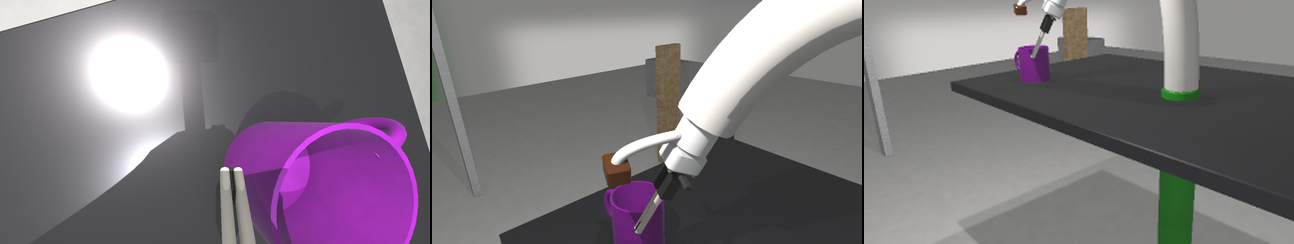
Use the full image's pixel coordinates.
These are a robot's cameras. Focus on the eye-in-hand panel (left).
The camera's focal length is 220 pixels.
fingertips to the mug, forward component along the gripper's pointing direction only?
A) 0.049 meters
B) 0.100 meters
C) 0.024 meters
D) 0.012 meters
A)
Give me the in-plane correction for aiming the gripper at the mug.
A) left 0.089 meters, up 0.049 meters
B) left 0.089 meters, down 0.049 meters
C) right 0.089 meters, down 0.049 meters
D) right 0.089 meters, up 0.049 meters
C)
